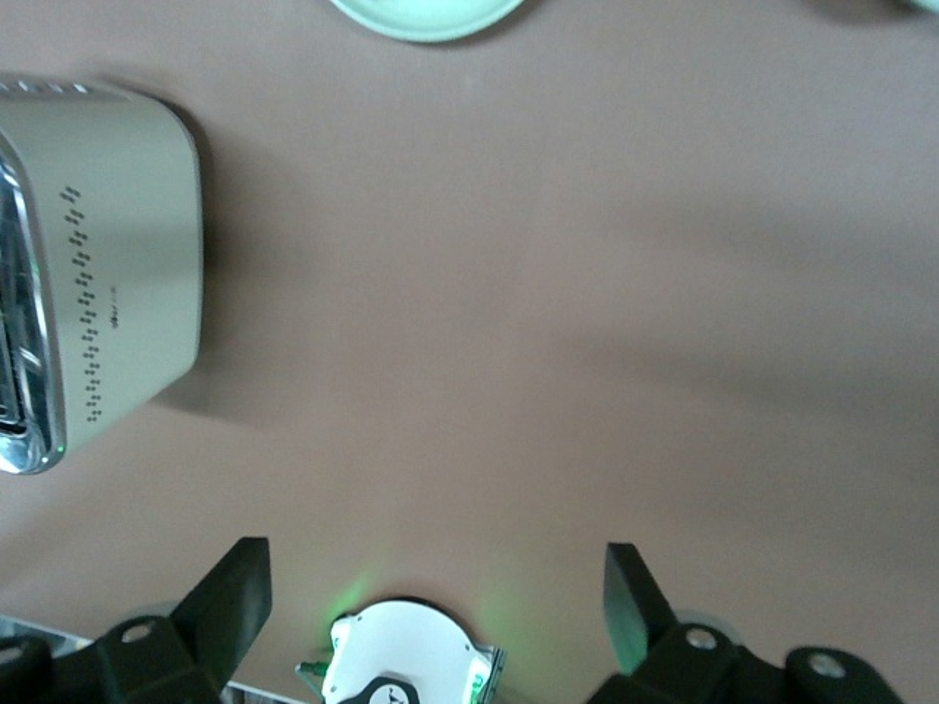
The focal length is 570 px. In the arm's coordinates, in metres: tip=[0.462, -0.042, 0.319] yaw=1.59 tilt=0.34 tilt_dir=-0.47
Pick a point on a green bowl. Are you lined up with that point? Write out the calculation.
Green bowl: pixel (442, 25)
Going straight down, the gripper lands at: (525, 283)
Error right in the image ≈ -0.057 m
Error up in the image ≈ 0.184 m
Image right, in the arm's axes = (cos(yaw), sin(yaw)) = (cos(1.59), sin(1.59)) = (-0.019, 1.000)
Image up, in the arm's axes = (-sin(yaw), cos(yaw)) = (-1.000, -0.019)
Move = error right * image right + error up * image up = -0.057 * (-0.019, 1.000) + 0.184 * (-1.000, -0.019) = (-0.183, -0.060) m
New position = tip + move = (0.462, -0.042) + (-0.183, -0.060) = (0.279, -0.102) m
Length of the move = sqrt((-0.183)^2 + (-0.060)^2) = 0.193 m
Lined up (within 0.02 m)? 0.193 >= 0.02, so no
